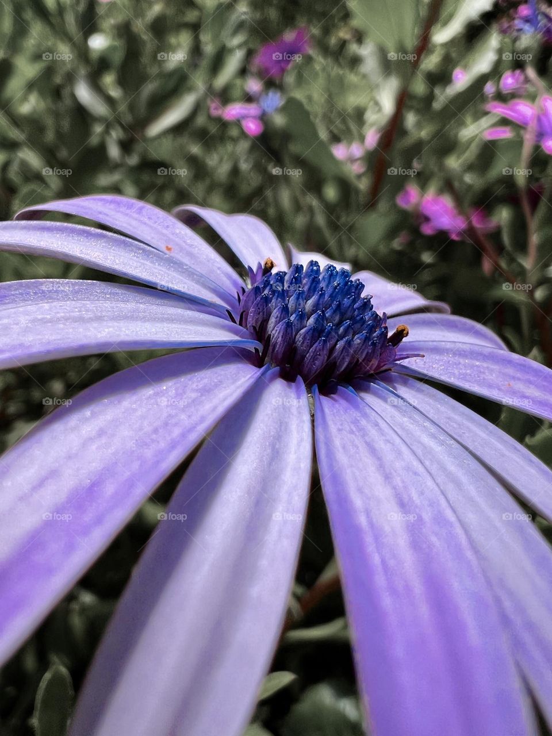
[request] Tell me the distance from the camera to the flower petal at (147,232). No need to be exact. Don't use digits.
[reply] eight centimetres
